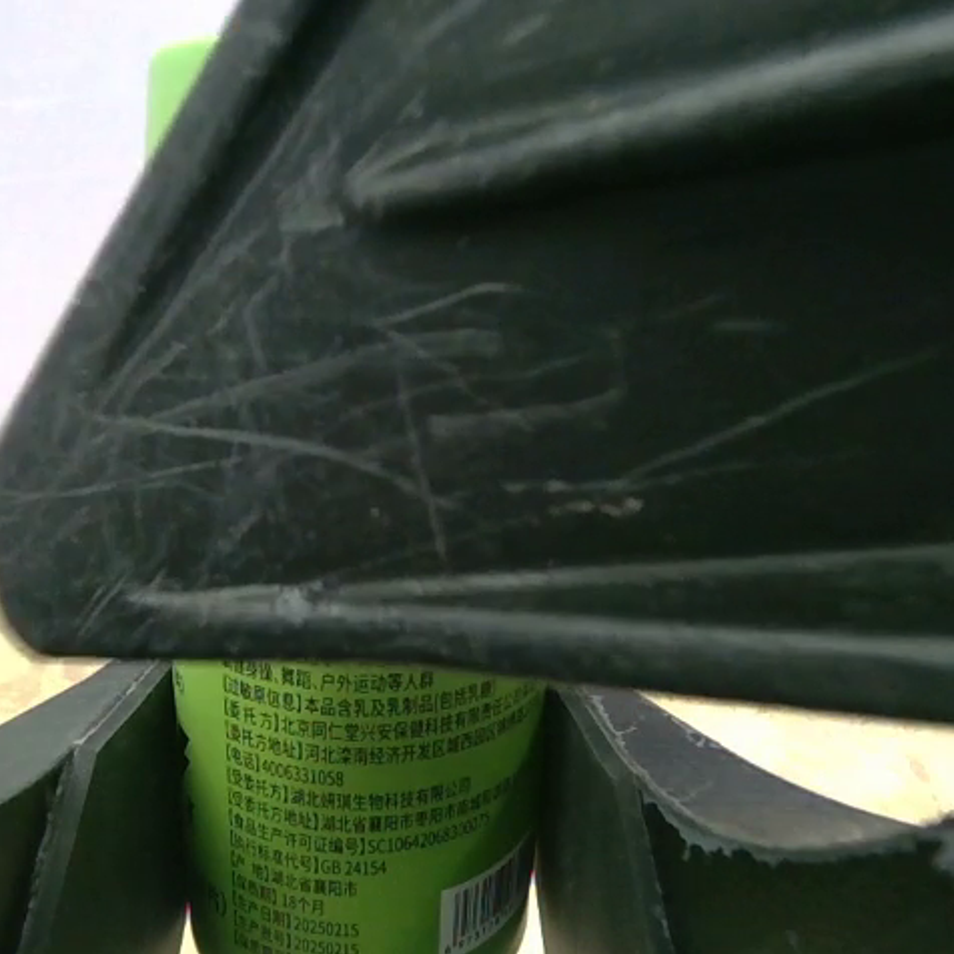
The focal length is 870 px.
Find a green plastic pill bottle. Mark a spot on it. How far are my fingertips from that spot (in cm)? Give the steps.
Where the fingertips would meet: pixel (369, 628), depth: about 14.8 cm
Green plastic pill bottle: pixel (361, 790), depth: about 9.5 cm
Ahead = object depth - fingertip depth = 9.5 - 14.8 = -5.3 cm
Right of the fingertips: about 0.2 cm
Down from the fingertips: about 0.9 cm
Total distance = sqrt(ahead^2 + right^2 + down^2) = sqrt((-5.3)^2 + 0.2^2 + 0.9^2) = 5.4 cm
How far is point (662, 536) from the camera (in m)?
0.04
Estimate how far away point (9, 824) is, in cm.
6.7
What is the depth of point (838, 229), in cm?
4.0
